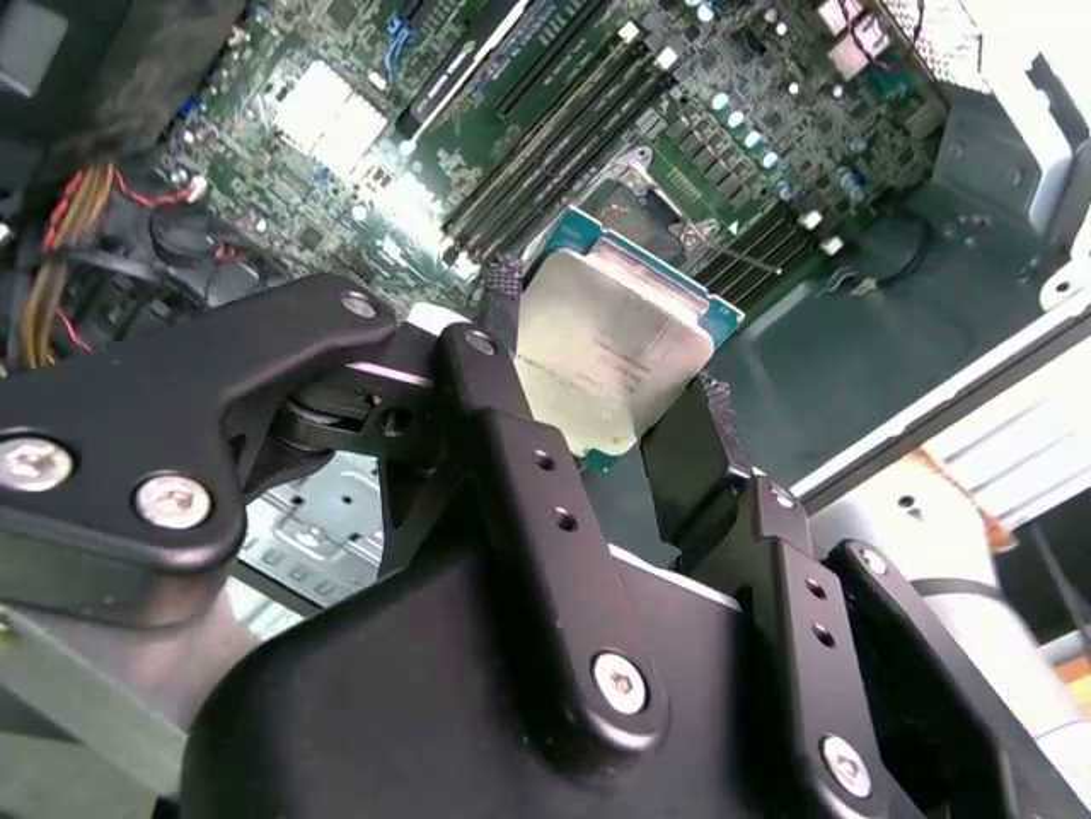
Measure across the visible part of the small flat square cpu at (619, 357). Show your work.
Actual size ≈ 4.2 cm
Edges: (520, 294), (678, 395)
Size in pixels = √((678 − 520)² + (395 − 294)²) = 188 px
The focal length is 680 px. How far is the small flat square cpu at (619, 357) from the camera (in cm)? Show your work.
Depth = focal length × actual size ÷ size in pixels = 680 × 4.2 ÷ 188 = 15.2 cm
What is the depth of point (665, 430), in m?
0.153
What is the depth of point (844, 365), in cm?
32.3
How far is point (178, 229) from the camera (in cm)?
37.9
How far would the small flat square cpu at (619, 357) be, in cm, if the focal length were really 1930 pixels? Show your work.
Depth = focal length × actual size ÷ size in pixels = 1930 × 4.2 ÷ 188 = 43.1 cm
